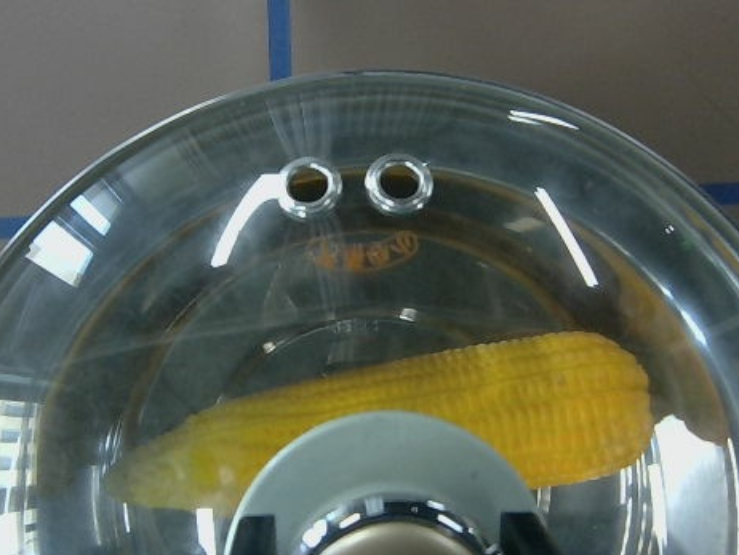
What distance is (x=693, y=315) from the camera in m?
0.21

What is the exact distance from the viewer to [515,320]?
233 millimetres

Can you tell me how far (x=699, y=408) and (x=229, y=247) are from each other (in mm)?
143

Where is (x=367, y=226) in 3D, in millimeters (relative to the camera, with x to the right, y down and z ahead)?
(-1, -15, 222)

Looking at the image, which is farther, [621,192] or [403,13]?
[403,13]

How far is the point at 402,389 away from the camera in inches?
8.91

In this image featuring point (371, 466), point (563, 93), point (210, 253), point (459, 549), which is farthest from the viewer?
point (563, 93)

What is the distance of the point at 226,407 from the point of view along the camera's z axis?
0.737ft

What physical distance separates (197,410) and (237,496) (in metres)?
0.03

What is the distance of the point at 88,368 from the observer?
21.0 centimetres

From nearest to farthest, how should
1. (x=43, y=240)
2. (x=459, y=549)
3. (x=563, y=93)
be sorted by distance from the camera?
(x=459, y=549)
(x=43, y=240)
(x=563, y=93)

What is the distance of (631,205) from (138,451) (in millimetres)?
159

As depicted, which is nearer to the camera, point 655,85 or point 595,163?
point 595,163

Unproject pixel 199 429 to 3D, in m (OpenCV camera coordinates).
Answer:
(-0.052, 0.046, 0.222)

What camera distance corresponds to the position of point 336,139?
0.685 ft

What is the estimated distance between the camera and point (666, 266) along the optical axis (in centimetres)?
20.7

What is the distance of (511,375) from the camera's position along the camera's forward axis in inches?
8.89

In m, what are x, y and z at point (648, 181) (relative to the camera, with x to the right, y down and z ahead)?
(0.074, -0.026, 0.201)

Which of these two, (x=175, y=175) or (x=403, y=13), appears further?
(x=403, y=13)

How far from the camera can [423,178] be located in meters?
0.21

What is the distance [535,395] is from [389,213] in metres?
0.07

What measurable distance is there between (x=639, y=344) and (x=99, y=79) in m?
0.26

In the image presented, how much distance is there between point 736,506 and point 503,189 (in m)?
0.11
